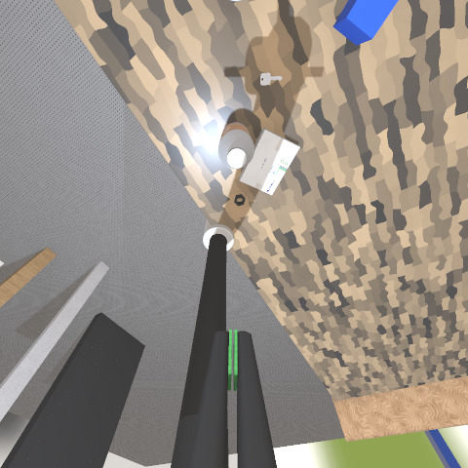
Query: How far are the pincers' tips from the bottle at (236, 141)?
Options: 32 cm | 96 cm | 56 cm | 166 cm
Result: 32 cm
